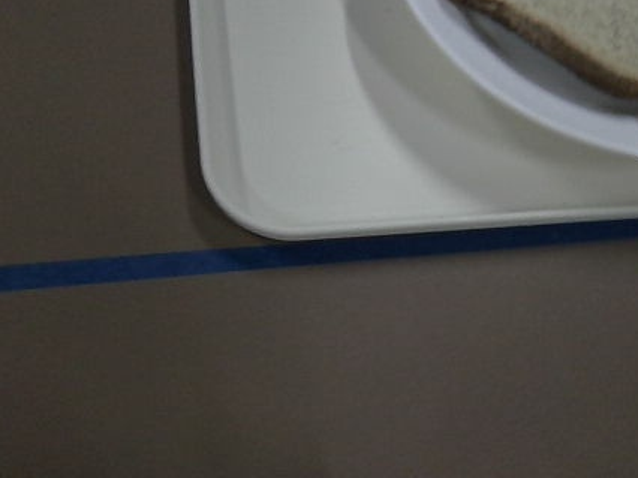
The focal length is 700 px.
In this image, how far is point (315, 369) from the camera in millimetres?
259

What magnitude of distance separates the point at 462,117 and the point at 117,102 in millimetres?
149

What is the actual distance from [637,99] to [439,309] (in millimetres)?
139

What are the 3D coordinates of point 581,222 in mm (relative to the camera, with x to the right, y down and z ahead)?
(115, -7, 297)

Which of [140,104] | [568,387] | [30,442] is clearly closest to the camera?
[30,442]

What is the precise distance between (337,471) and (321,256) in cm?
8.1

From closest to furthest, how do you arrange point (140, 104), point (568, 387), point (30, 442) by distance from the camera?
point (30, 442) < point (568, 387) < point (140, 104)

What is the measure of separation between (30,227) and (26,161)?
0.095ft

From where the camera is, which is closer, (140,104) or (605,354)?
(605,354)

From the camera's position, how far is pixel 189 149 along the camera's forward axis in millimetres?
291

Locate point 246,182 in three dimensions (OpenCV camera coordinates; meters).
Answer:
(-0.029, -0.023, 0.284)

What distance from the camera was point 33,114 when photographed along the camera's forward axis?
11.43 inches

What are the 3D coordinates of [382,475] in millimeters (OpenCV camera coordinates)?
(22, 83, 245)

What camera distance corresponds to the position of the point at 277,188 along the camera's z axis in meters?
0.285

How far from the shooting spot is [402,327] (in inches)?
10.57

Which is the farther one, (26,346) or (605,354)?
(605,354)

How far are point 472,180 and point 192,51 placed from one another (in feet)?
0.445

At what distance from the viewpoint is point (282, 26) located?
32.1cm

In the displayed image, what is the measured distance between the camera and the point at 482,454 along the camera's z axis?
0.251 metres

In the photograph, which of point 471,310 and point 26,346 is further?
point 471,310

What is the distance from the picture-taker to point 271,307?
0.874 feet

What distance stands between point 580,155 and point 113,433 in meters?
0.226

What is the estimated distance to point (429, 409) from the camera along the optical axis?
25.6cm
